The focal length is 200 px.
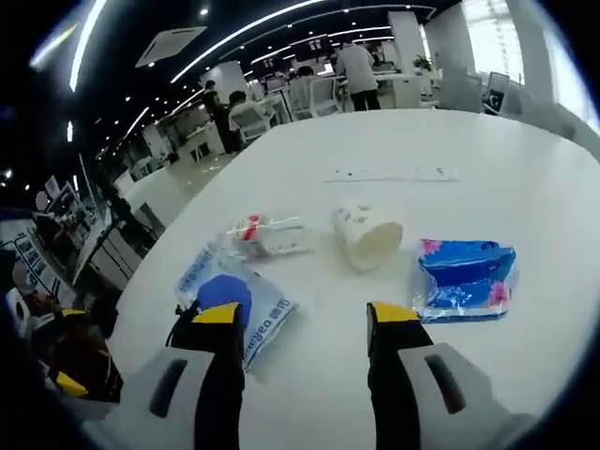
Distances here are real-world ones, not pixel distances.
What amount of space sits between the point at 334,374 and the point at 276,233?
203mm

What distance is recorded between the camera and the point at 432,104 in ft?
4.470

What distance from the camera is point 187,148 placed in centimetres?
449.6

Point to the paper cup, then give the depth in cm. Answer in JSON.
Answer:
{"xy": [367, 238], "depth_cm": 20.7}

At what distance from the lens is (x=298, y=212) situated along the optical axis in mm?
365

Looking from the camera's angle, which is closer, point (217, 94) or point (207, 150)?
point (217, 94)

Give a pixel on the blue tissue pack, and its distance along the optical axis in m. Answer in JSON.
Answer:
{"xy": [464, 278], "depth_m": 0.157}

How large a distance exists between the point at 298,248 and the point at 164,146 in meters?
6.108

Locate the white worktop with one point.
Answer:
[525,169]

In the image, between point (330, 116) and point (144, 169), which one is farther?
point (144, 169)

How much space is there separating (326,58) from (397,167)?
2.915 metres

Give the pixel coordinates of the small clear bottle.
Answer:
(267, 235)

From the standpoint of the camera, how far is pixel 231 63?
405.3 cm

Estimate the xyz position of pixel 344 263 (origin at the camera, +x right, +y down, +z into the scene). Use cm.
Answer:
(5.5, 5.7, 25.4)

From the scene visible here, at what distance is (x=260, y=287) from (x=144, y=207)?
1.855m

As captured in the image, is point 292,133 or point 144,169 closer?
point 292,133

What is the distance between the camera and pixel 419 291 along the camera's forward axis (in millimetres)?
184

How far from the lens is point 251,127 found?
249.9 centimetres

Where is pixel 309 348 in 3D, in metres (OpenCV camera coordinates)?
(0.007, 0.138, 0.183)

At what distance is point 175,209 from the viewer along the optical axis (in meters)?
1.735

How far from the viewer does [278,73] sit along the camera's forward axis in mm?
2672
